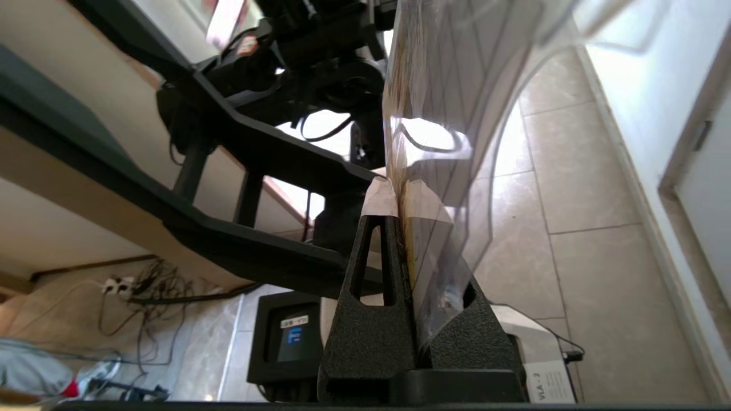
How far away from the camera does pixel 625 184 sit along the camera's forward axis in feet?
4.42

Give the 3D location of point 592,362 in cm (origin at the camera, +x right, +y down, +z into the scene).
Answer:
(68.5, 48.6, 111.3)

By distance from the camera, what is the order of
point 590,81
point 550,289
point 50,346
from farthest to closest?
point 50,346
point 590,81
point 550,289

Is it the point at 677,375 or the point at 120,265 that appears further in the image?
the point at 120,265

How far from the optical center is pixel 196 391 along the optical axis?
1.57 m

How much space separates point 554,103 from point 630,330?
3.268 ft

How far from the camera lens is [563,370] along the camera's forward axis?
3.004 feet

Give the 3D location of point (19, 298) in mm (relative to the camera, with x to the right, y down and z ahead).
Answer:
(-2433, 685, 2609)

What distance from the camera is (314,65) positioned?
51.2cm

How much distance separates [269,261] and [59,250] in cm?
267.4

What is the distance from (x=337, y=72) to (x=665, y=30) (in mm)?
929

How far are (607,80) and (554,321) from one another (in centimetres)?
93.4

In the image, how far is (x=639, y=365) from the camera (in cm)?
106.4

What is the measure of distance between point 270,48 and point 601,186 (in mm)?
1341

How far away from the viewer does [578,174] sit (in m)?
1.44

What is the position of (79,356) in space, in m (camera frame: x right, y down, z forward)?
(-1.557, 0.847, 2.015)

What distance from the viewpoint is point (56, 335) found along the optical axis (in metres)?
2.21

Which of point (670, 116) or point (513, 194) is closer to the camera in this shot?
point (670, 116)

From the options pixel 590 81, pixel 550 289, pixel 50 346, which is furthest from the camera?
pixel 50 346

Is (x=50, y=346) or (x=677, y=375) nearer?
(x=677, y=375)

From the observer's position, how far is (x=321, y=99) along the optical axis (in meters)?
0.54

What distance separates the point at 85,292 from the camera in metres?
2.30

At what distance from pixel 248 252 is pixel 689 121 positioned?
1.10 metres
